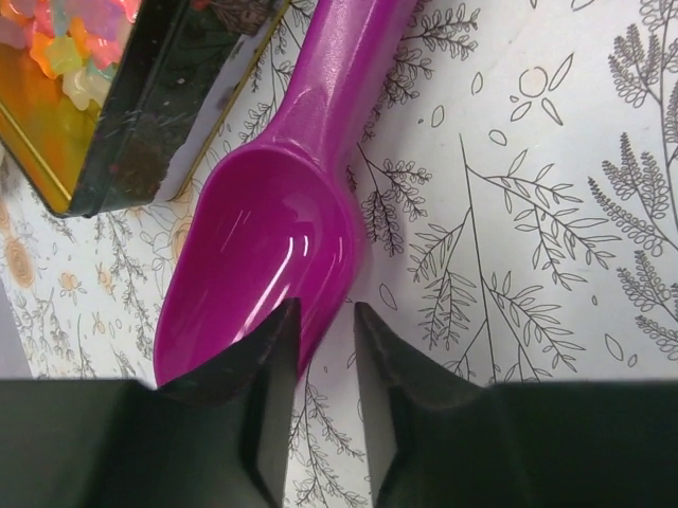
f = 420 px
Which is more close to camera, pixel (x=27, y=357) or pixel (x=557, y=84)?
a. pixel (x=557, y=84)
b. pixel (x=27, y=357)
a

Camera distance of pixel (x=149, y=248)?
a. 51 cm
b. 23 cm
b

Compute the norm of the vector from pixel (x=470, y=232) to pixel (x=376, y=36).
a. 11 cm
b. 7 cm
b

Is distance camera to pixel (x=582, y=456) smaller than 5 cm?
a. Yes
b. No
a

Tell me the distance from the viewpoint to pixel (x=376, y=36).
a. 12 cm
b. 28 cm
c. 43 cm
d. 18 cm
a

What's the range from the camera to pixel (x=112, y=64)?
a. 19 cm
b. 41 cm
a

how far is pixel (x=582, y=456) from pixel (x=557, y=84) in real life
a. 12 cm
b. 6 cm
a

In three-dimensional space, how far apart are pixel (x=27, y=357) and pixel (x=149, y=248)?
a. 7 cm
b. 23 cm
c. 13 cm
b

